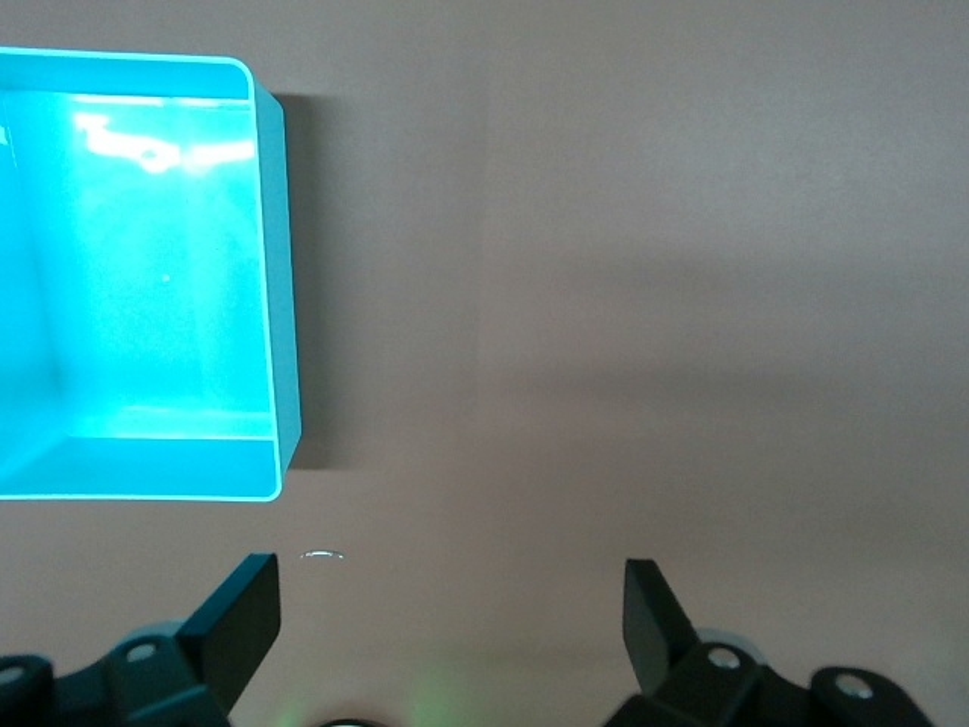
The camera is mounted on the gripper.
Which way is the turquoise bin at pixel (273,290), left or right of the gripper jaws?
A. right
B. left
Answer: B.
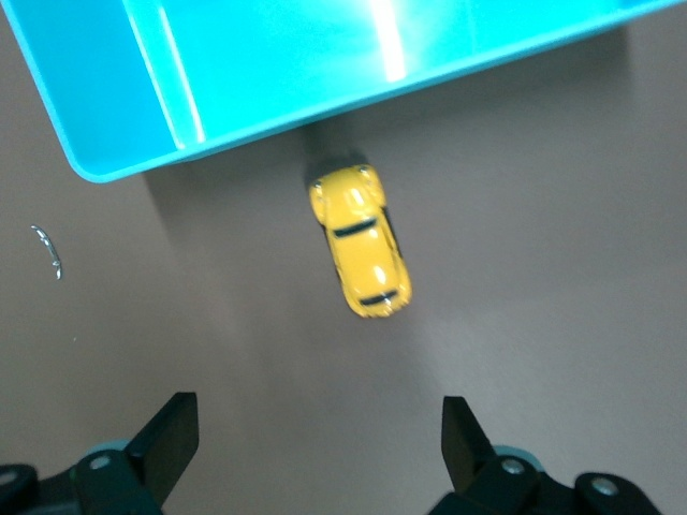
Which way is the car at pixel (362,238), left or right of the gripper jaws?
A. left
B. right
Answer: B.
